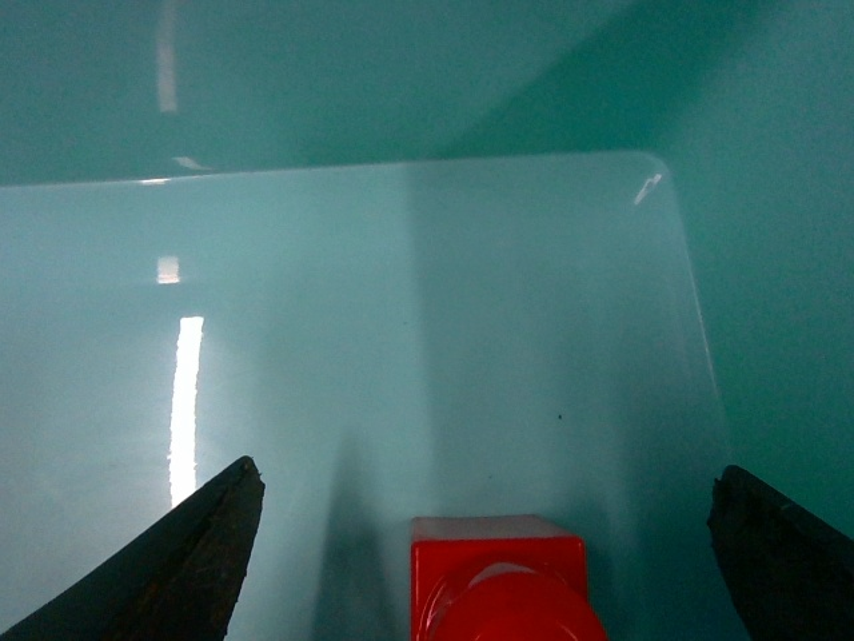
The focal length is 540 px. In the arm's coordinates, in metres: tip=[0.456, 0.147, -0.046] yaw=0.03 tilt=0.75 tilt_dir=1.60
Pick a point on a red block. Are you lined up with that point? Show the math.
Red block: pixel (497, 578)
Where the gripper would land if it went straight down: (471, 455)
Error right in the image ≈ 0.000 m
Error up in the image ≈ -0.017 m
Image right, in the arm's axes = (cos(yaw), sin(yaw)) = (cos(0.03), sin(0.03)) = (1.000, 0.030)
Image up, in the arm's axes = (-sin(yaw), cos(yaw)) = (-0.030, 1.000)
Move = error right * image right + error up * image up = 0.000 * (1.000, 0.030) + (-0.017) * (-0.030, 1.000) = (0.001, -0.017) m
Target = tip + move = (0.456, 0.147) + (0.001, -0.017) = (0.457, 0.130) m
Distance to move = sqrt(0.001^2 + (-0.017)^2) = 0.017 m
Lined up (within 0.02 m)? 0.017 < 0.02, so yes
